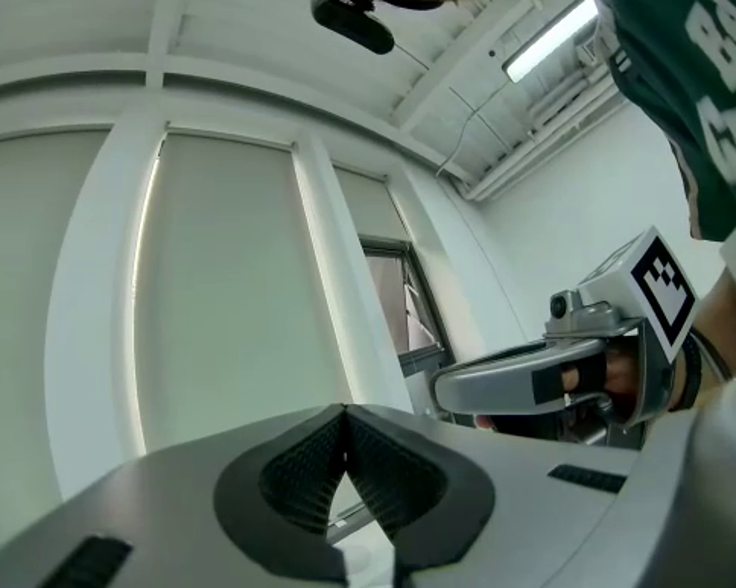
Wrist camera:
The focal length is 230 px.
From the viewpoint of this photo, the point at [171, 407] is 49.7cm away.
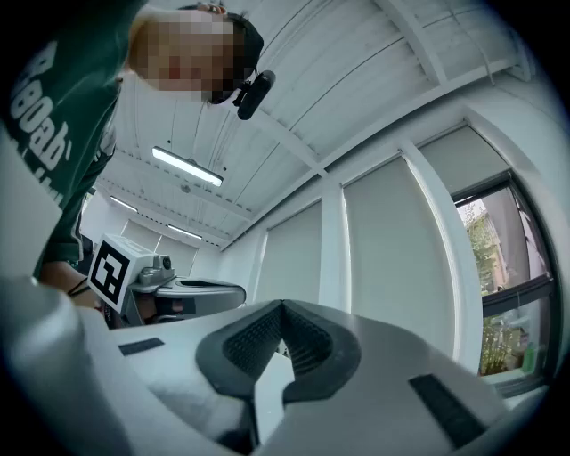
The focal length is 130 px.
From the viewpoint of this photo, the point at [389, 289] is 77.6cm away.
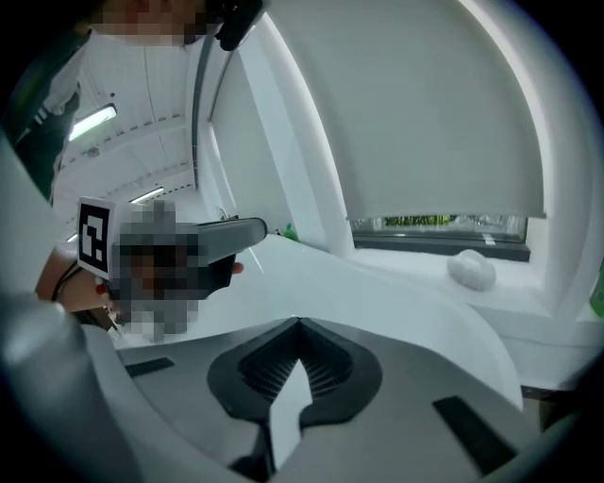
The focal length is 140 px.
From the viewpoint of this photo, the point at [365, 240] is 71.8cm away.
